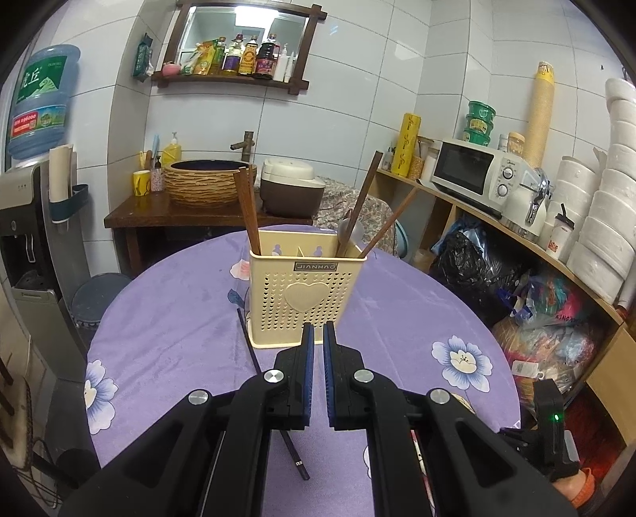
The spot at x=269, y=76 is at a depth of 83.4 centimetres.
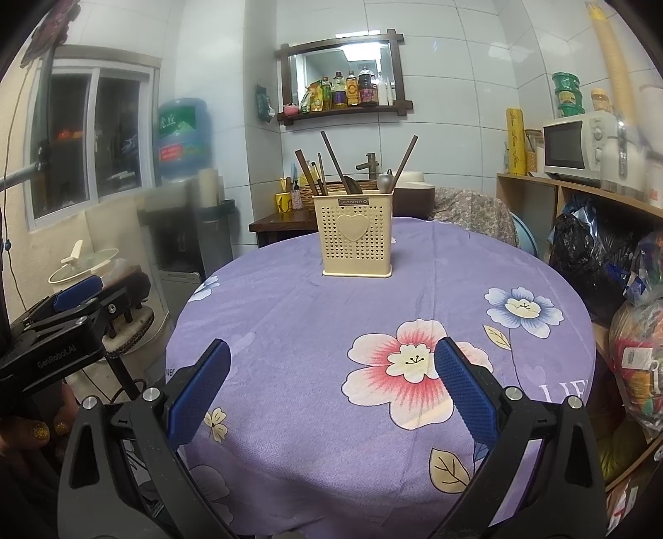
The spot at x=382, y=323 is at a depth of 33.6 centimetres.
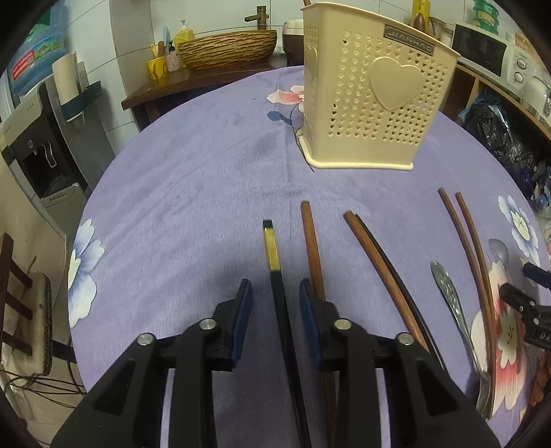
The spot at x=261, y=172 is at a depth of 19.1 centimetres.
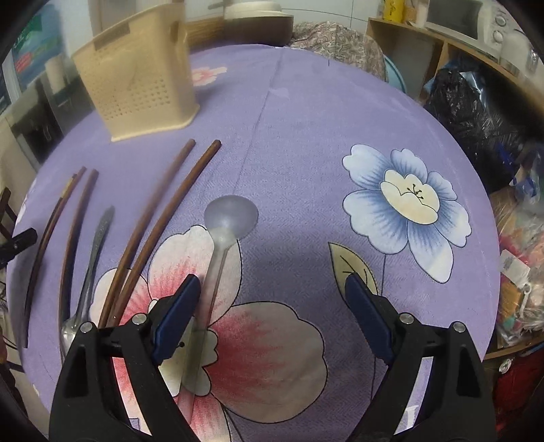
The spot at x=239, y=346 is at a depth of 9.9 centimetres.
